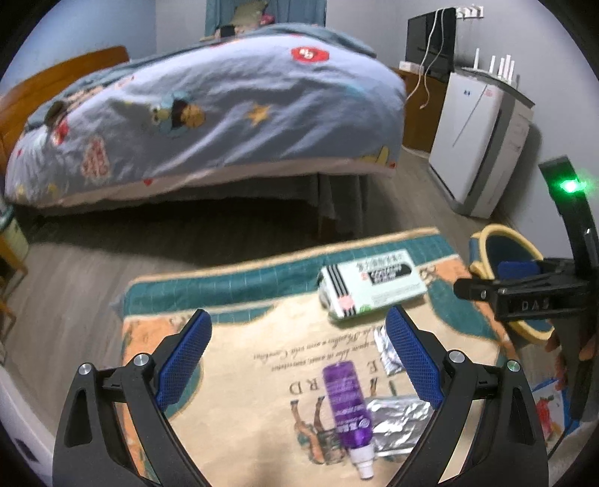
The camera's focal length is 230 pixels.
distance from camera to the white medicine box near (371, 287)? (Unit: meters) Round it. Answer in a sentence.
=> From the lens, the white medicine box near (371, 287) is about 0.27 m away.
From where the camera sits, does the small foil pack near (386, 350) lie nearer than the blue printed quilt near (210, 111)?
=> Yes
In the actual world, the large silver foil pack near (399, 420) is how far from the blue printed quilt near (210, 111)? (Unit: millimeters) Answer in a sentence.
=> The distance from the large silver foil pack near (399, 420) to the blue printed quilt near (210, 111) is 580 mm.
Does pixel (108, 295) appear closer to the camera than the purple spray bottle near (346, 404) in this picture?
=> No
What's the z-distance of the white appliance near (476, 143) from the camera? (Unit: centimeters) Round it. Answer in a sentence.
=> The camera is separated from the white appliance near (476, 143) by 61 cm.
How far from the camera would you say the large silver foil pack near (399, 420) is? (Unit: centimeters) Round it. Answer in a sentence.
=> Relative to the camera, the large silver foil pack near (399, 420) sits at a depth of 17 cm.
